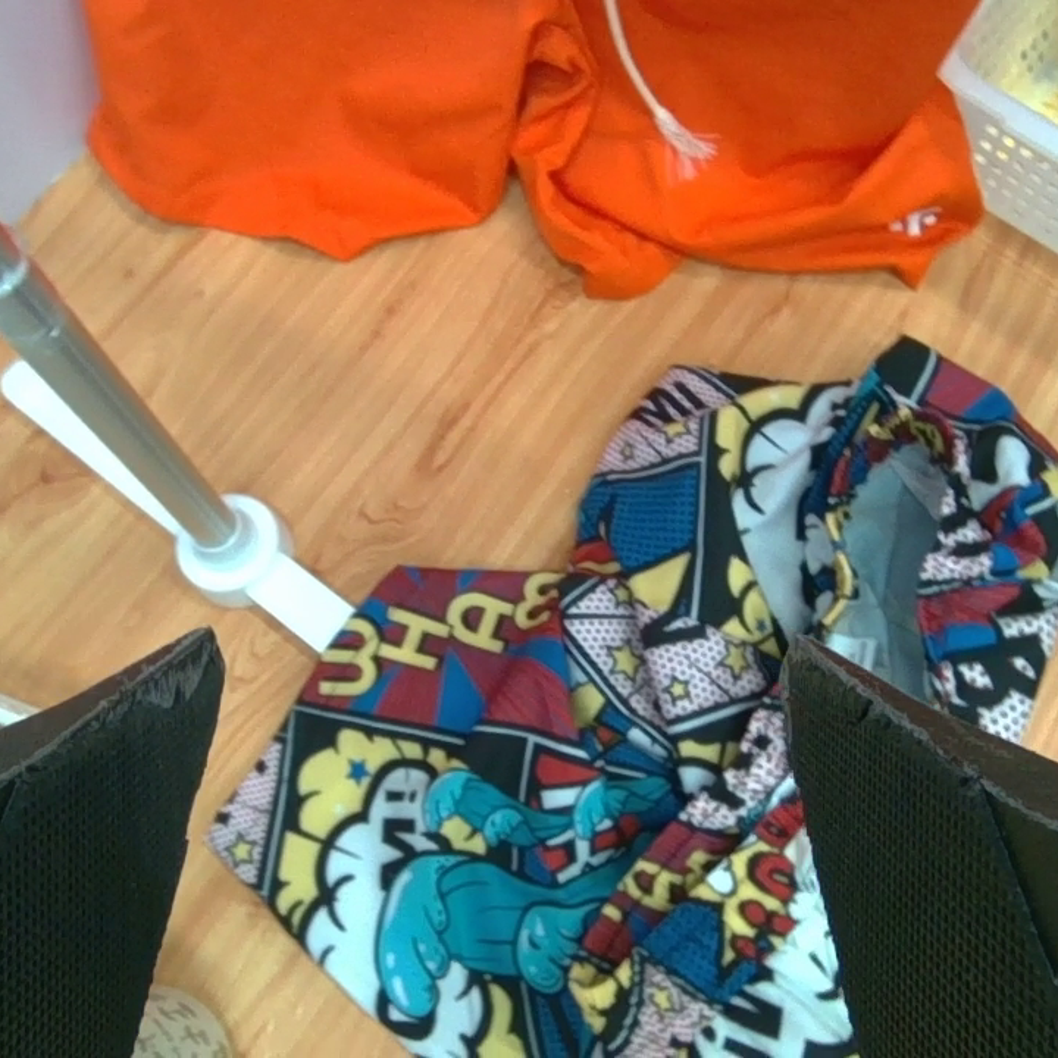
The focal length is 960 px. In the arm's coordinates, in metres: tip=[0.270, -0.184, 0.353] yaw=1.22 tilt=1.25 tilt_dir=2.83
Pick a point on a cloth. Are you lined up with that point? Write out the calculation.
Cloth: at (513, 817)
Where the gripper would land, going straight down: (590, 826)
Gap right in the image ≈ -0.035 m
Gap up in the image ≈ 0.005 m
Image right, in the arm's axes = (cos(yaw), sin(yaw)) = (cos(1.22), sin(1.22)) = (0.344, 0.939)
Image up, in the arm's axes = (-sin(yaw), cos(yaw)) = (-0.939, 0.344)
Move = gap right · image right + gap up · image up = -0.035 · (0.344, 0.939) + 0.005 · (-0.939, 0.344) = (-0.017, -0.031) m
Target = tip + move = (0.270, -0.184) + (-0.017, -0.031) = (0.253, -0.215) m
Length of the move = √((-0.017)² + (-0.031)²) = 0.035 m
Lined up (within 0.02 m)? 0.035 ≥ 0.02, so no
